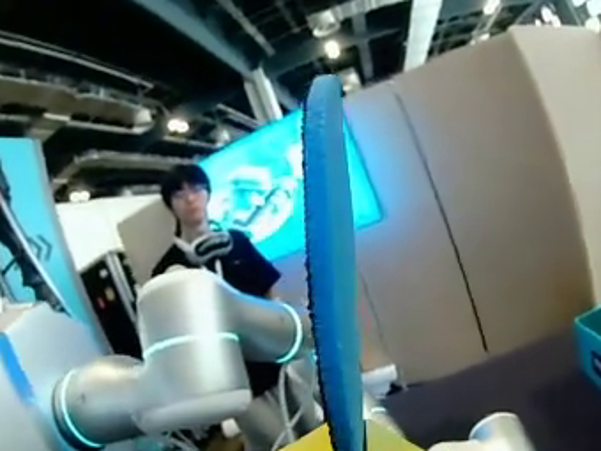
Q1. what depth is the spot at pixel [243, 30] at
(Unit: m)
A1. 5.46 metres

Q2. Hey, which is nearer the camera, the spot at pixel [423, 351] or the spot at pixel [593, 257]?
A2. the spot at pixel [593, 257]

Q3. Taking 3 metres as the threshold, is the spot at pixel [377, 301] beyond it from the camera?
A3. no

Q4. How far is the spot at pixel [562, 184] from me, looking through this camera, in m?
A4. 1.42 metres

